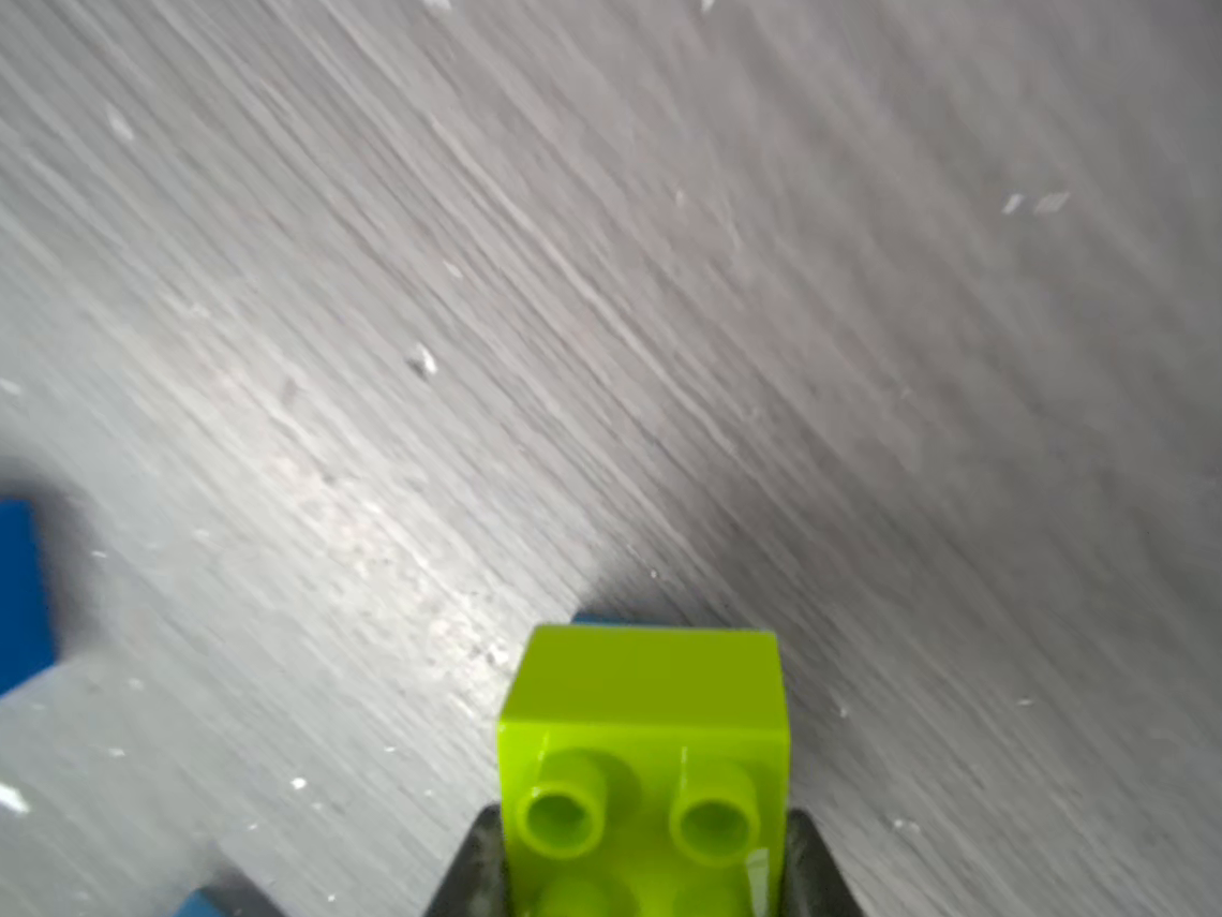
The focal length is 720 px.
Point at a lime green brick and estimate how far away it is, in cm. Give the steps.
Pixel: (644, 730)
Opposite edges: (507, 848), (783, 848)
Size in the image = 783 − 507 = 276 px
Real size ≈ 3.1 cm
Depth = focal length × real size ÷ size in the image = 720 × 3.1 ÷ 276 = 8.1 cm
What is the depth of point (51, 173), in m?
0.122
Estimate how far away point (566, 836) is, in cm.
7.7
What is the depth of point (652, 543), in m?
0.127
